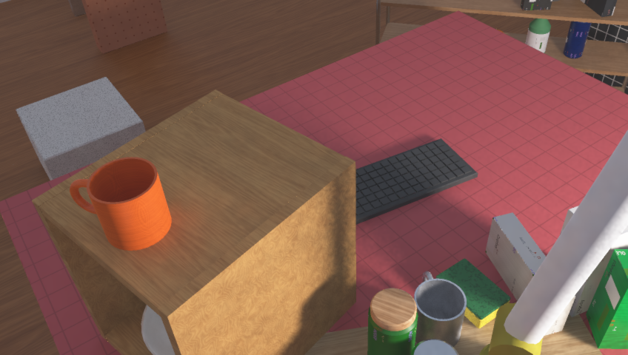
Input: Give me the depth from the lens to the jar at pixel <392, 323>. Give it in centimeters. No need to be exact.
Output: 80cm
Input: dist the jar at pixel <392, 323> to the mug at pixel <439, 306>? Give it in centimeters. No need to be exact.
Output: 20cm
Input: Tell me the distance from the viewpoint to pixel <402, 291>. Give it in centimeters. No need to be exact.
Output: 84cm
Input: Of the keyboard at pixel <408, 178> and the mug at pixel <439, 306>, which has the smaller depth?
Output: the mug
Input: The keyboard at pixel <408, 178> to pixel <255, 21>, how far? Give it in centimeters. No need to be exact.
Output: 212cm
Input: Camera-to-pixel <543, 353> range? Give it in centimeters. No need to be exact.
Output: 92cm
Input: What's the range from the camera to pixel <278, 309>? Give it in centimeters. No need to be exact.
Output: 81cm
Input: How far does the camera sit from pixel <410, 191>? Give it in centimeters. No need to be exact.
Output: 117cm
